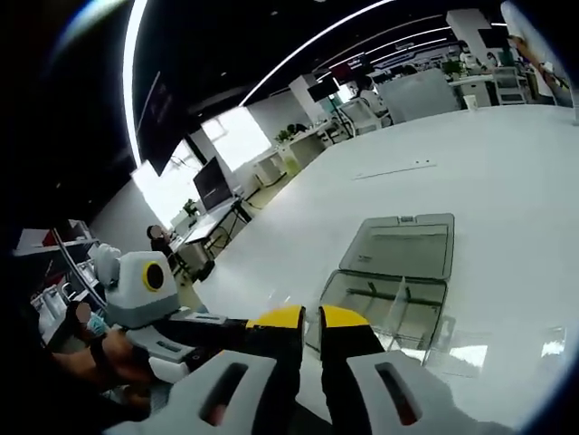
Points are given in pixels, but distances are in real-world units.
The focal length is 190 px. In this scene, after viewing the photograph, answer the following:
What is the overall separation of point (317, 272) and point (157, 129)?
973 millimetres

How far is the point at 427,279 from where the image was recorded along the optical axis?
0.18 m

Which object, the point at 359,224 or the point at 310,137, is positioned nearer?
the point at 359,224

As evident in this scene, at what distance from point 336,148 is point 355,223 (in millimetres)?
851

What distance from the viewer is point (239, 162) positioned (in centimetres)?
468.5

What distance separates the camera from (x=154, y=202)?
3053mm

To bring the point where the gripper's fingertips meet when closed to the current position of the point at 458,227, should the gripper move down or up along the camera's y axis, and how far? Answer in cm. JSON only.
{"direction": "up", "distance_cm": 4.5}

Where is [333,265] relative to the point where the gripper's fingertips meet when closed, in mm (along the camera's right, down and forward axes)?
(43, 30, 225)

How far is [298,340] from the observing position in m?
0.07

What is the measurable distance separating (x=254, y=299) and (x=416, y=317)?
0.33 m

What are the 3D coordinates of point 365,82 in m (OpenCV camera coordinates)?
(0.795, -1.835, 1.945)

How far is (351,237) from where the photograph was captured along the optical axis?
15.30 inches

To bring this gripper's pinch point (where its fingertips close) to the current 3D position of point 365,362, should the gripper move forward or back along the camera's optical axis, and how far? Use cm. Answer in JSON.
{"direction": "back", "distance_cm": 7.7}

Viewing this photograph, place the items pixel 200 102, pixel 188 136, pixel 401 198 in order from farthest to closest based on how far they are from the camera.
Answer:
1. pixel 200 102
2. pixel 188 136
3. pixel 401 198

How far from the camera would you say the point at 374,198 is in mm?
457

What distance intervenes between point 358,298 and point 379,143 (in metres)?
0.75

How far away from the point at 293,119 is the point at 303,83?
126.4cm

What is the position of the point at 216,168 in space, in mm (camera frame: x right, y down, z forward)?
(-425, -254, 827)

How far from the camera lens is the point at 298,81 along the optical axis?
15.989 feet

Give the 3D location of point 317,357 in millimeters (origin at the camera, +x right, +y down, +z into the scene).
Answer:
(17, 188, 214)

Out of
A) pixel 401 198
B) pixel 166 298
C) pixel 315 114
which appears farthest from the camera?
pixel 315 114

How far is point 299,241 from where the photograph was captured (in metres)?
0.49

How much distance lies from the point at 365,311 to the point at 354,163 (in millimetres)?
627

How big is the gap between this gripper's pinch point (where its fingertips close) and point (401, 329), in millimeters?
145

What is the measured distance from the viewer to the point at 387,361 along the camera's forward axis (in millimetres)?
49

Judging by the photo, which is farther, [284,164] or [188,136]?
[284,164]
